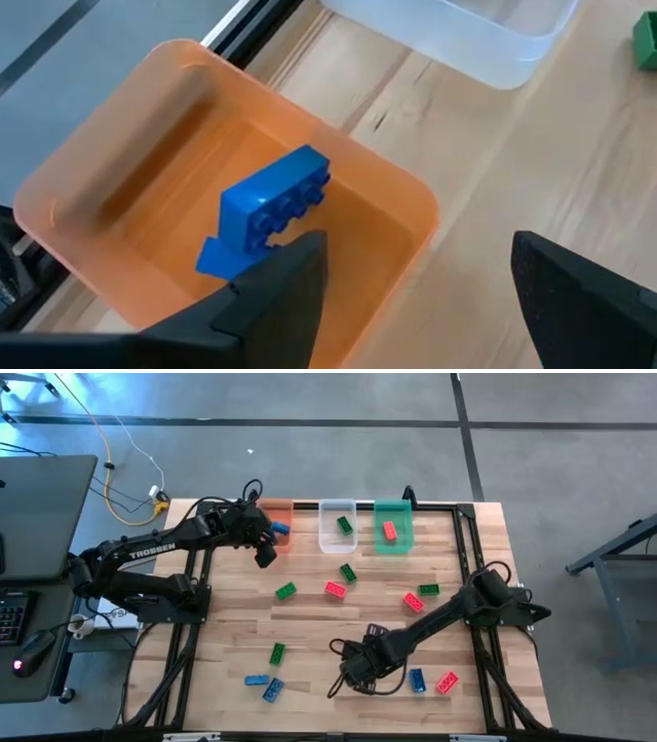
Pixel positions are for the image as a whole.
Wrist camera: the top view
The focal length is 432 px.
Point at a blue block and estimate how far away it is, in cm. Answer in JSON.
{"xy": [268, 205], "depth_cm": 21.4}
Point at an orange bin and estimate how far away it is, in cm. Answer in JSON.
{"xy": [119, 187], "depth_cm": 26.7}
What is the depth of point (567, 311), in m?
0.08
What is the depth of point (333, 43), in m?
0.31
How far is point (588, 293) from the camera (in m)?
0.08
